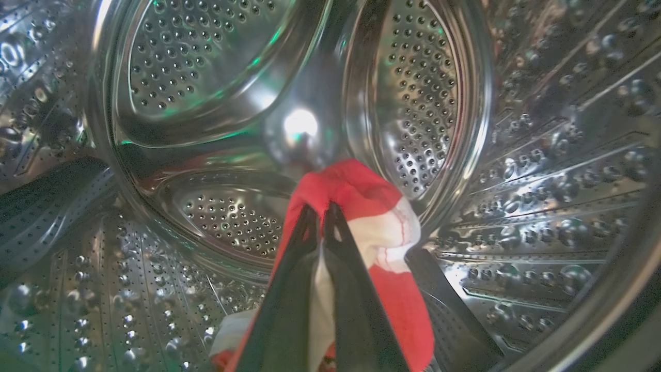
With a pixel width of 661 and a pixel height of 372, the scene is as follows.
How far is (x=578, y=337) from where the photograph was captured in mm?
123

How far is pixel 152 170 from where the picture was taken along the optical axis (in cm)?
27.5

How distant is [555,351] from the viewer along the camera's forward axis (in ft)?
0.43

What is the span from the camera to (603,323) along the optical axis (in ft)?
0.38

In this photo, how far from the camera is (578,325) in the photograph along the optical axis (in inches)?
4.92

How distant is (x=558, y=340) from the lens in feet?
0.43

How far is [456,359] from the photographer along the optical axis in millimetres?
206
